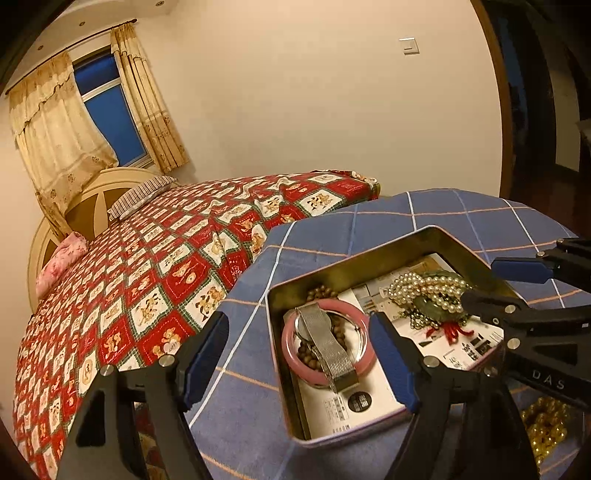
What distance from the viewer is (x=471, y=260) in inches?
6.68

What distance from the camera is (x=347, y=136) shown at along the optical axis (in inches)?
50.74

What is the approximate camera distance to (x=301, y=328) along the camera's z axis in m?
0.174

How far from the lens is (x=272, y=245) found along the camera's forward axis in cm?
31.5

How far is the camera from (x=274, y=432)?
13.8 centimetres

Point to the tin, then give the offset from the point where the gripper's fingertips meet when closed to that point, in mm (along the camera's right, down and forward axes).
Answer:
(314,273), offset (16, -16, 89)

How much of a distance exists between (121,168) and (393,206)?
212.9cm

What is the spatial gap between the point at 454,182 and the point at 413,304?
4.060 feet

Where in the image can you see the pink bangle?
[296,360]

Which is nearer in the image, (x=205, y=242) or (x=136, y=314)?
(x=136, y=314)

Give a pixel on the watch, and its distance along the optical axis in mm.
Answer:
(327,347), 151 mm

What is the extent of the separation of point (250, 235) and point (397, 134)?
44.89 inches

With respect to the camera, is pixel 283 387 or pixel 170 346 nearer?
pixel 283 387

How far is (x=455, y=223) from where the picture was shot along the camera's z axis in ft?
0.879

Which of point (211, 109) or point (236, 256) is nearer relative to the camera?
point (236, 256)

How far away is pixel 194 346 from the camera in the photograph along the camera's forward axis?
8.1 cm

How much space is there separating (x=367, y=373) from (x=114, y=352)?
0.371 metres

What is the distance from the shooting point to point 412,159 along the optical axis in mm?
1118

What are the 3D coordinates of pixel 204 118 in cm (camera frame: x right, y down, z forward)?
(-97.3, -141.2, 191.2)

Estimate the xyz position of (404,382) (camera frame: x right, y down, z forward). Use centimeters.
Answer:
(3.9, 4.6, 6.6)
